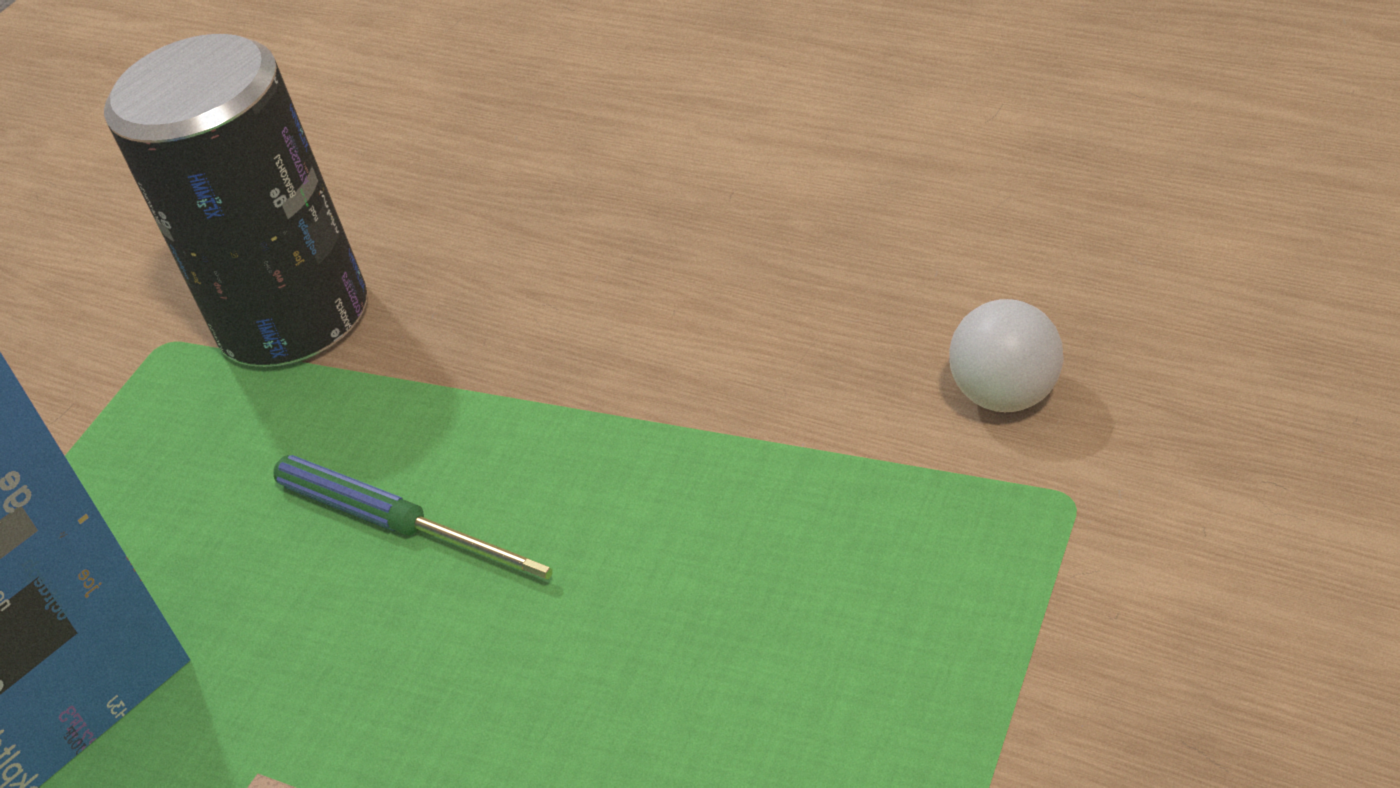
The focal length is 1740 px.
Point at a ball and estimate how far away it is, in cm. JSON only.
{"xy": [1006, 355], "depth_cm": 59.7}
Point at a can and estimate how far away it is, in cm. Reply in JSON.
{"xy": [238, 197], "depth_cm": 65.1}
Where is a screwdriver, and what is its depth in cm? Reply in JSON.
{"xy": [385, 509], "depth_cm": 62.7}
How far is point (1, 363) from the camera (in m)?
0.507
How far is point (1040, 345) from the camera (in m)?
0.599
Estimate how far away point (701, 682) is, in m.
0.563
